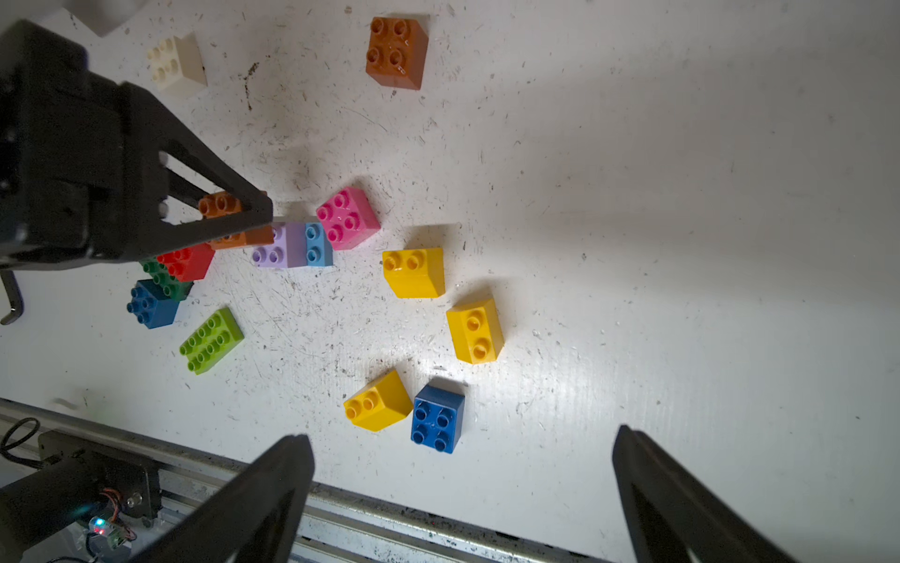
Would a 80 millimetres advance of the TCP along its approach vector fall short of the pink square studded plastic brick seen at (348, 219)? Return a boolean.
True

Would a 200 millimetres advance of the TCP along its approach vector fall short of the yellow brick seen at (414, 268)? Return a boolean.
False

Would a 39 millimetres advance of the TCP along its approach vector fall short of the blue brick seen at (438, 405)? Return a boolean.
True

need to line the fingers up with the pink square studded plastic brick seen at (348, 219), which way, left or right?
Left.

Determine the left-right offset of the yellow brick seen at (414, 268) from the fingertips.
Left 0.027 metres.

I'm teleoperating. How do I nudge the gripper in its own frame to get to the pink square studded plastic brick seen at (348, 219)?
Left 0.076 metres; up 0.023 metres; forward 0.148 metres.

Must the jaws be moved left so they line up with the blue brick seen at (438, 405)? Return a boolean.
True

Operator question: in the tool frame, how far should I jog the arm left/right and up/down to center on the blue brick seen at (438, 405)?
Left 0.013 metres; down 0.082 metres.

